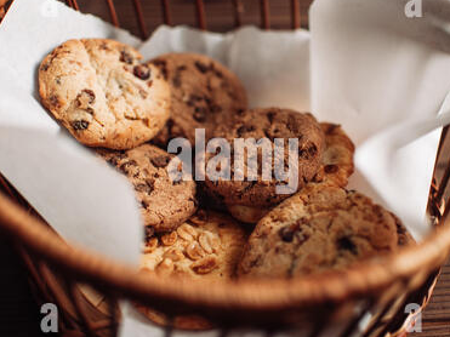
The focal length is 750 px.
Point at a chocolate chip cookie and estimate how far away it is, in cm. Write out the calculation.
Pixel: (319, 234)
Endpoints: (244, 251), (398, 220)
Size in the image = √((398 - 244)² + (251 - 220)²) = 157 px
True size ≈ 7.0 cm
Depth = focal length · true size / size in the image = 750 · 7.0 / 157 = 33.4 cm
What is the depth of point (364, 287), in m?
0.265
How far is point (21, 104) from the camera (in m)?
0.362
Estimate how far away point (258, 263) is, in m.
0.335
